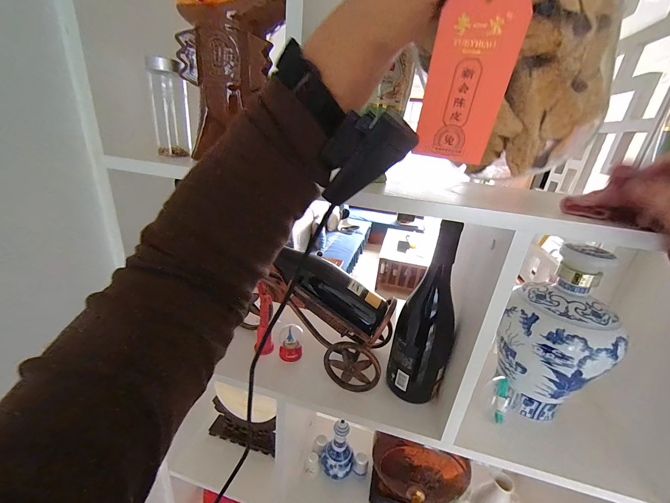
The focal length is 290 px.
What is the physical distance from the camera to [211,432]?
0.682 m

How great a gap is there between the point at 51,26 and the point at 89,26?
0.113ft

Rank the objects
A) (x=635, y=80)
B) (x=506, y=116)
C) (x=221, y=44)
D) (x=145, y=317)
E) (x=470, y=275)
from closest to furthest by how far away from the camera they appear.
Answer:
(x=145, y=317)
(x=506, y=116)
(x=221, y=44)
(x=470, y=275)
(x=635, y=80)

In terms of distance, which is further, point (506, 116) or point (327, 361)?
point (327, 361)

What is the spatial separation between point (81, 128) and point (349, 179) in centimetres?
38.7

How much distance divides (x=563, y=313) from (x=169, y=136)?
0.594 meters

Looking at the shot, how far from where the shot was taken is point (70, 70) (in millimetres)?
343

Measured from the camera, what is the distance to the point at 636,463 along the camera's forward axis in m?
0.388

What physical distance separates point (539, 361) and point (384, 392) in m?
0.234

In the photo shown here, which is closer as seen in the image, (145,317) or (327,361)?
(145,317)

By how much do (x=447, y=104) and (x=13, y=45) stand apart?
35.6cm

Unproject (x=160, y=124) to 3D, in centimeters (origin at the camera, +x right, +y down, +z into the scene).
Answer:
(-24.6, -17.8, 40.1)

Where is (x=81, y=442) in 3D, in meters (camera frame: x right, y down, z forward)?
(-0.130, 0.098, 0.146)

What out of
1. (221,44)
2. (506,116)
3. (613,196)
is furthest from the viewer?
(221,44)

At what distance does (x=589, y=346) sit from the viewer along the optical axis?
0.353 m

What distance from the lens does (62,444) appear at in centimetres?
14.0

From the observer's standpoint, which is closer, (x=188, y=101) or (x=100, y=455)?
(x=100, y=455)

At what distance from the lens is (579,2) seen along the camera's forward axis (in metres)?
0.180

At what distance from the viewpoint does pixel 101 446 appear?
152 millimetres

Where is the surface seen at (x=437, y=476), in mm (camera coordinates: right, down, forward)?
(188, 413, 522)

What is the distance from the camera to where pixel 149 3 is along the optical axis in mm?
393

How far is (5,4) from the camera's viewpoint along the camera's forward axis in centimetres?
22.8

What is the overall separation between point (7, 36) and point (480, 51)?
1.178ft
